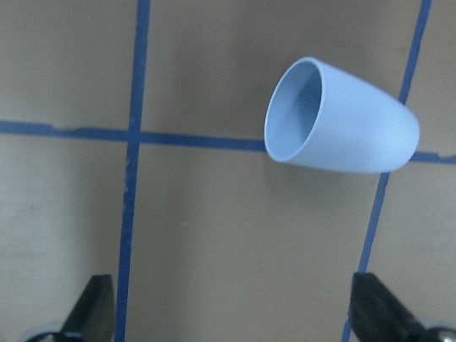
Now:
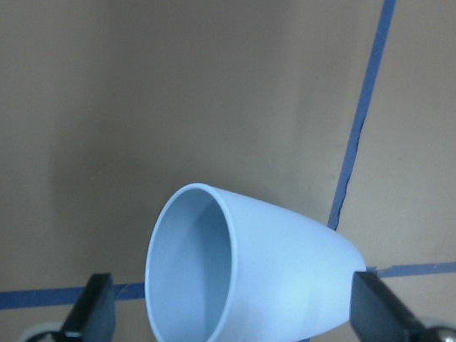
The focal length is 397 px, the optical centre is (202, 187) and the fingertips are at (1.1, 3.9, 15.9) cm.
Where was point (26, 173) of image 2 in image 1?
[200, 60]
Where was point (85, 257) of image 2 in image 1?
[229, 118]
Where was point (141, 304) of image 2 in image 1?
[260, 155]
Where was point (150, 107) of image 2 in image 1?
[272, 18]
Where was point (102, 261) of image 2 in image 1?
[238, 121]
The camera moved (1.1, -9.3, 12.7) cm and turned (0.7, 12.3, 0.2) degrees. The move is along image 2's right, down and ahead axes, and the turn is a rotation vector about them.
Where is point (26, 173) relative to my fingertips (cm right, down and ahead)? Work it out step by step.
In image 1: (200, 60)
Lens distortion: small
With the camera's turn undone = (200, 60) rotated by (-0.7, -12.3, -0.2) degrees = (113, 62)
Parallax in y = 62 - 173 = -111 px
Pixels from centre = 62 - 187 = -125 px
Depth = (focal length · move down - pixels from centre · move ahead) / parallax = (397 · (-9.3) - (-125) · 12.7) / (-111) = (-3692.1 - (-1587.5)) / (-111) = -2104.6 / (-111) = 19.0 cm
Right of the camera = (x - centre x) · depth / focal length = (26 - 202) · 19.0 / 397 = -8.4 cm
Down from the camera = (y - centre y) · depth / focal length = (173 - 187) · 19.0 / 397 = -0.7 cm
Offset = (right, down, depth) - fingertips = (-8.4, -0.7, 19.0) - (1.1, 3.9, 15.9) = (-9.5, -4.6, 3.1) cm
Between the fingers? no
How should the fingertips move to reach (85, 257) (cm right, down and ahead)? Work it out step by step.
In image 1: (229, 118)
Lens distortion: small
With the camera's turn undone = (229, 118) rotated by (-0.7, -12.3, -0.2) degrees = (143, 122)
Parallax in y = 122 - 257 = -135 px
Pixels from centre = 122 - 187 = -65 px
Depth = (focal length · move down - pixels from centre · move ahead) / parallax = (397 · (-9.3) - (-65) · 12.7) / (-135) = (-3692.1 - (-825.5)) / (-135) = -2866.6 / (-135) = 21.2 cm
Right of the camera = (x - centre x) · depth / focal length = (85 - 202) · 21.2 / 397 = -6.2 cm
Down from the camera = (y - centre y) · depth / focal length = (257 - 187) · 21.2 / 397 = 3.7 cm
Offset = (right, down, depth) - fingertips = (-6.2, 3.7, 21.2) - (1.1, 3.9, 15.9) = (-7.3, -0.2, 5.3) cm
Between the fingers? no
